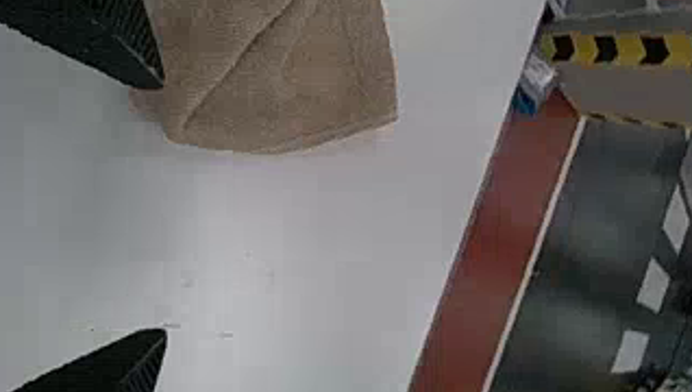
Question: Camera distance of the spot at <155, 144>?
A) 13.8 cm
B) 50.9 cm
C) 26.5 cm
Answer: C) 26.5 cm

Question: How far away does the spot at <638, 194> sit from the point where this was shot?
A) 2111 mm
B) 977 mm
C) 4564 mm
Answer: C) 4564 mm

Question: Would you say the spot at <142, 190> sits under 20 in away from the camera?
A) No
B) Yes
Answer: B) Yes

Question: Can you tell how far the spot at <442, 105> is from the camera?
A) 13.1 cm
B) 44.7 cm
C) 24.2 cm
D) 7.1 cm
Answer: B) 44.7 cm

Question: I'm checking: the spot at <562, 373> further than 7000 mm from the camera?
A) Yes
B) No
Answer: B) No

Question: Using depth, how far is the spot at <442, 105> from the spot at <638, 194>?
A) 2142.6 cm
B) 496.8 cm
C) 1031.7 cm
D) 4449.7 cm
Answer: B) 496.8 cm

